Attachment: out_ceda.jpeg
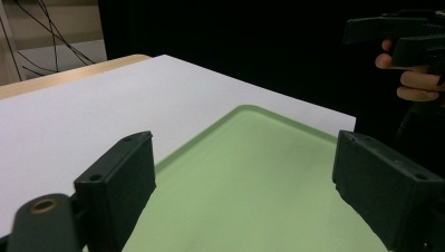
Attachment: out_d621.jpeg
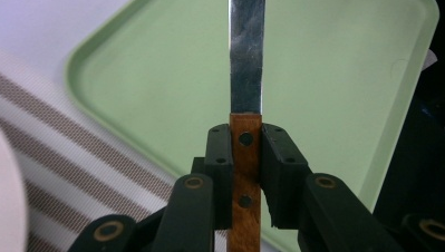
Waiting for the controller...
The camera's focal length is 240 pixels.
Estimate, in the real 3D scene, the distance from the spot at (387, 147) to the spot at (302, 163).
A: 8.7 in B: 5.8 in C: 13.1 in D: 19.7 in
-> A
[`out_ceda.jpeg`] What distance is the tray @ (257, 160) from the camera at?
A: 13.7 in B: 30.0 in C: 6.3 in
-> A
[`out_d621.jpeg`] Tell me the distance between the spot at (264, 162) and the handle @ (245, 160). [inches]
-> 0.3 in
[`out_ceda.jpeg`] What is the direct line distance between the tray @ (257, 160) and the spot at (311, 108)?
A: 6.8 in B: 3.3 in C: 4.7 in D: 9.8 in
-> D
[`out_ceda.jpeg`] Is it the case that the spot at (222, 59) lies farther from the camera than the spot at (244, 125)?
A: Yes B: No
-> A
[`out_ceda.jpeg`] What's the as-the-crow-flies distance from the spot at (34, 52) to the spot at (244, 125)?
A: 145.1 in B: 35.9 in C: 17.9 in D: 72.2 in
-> D
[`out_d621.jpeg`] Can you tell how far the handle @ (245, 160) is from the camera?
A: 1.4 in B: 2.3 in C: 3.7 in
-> C
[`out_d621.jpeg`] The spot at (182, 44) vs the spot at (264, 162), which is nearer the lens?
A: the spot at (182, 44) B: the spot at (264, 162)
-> B
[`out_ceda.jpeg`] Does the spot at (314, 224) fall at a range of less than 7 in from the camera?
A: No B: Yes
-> A
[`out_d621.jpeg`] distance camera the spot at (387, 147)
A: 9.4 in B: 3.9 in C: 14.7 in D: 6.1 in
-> A
